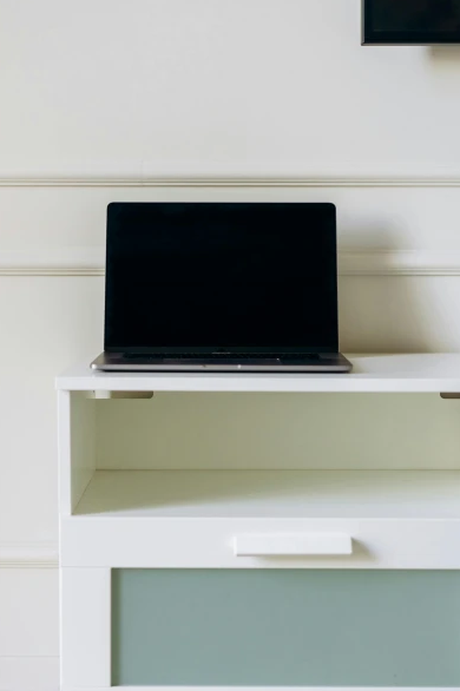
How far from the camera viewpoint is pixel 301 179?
5.11ft

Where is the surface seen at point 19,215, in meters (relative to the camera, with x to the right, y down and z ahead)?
(-0.39, -0.24, 1.57)

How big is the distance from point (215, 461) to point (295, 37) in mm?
798

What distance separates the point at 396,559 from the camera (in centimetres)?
124

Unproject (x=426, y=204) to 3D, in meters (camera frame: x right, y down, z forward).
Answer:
(0.36, -0.26, 1.58)

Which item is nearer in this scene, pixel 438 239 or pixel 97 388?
pixel 97 388

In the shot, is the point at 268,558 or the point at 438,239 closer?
the point at 268,558

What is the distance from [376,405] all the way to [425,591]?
0.42 metres

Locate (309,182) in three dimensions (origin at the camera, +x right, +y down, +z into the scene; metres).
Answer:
(0.15, -0.30, 1.56)

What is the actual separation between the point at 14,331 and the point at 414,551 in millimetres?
821

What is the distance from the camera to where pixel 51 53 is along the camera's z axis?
60.9 inches

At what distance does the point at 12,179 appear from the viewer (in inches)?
61.1

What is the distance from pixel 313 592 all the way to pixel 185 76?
0.93 metres

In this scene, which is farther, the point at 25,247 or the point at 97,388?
the point at 25,247

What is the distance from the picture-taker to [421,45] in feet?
4.95

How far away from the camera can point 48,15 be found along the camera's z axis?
154 cm

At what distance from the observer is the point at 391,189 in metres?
1.57

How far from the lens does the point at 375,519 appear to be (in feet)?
4.08

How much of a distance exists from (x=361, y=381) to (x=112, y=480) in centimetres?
52

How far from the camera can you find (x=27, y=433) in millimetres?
1577

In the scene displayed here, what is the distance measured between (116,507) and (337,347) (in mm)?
464
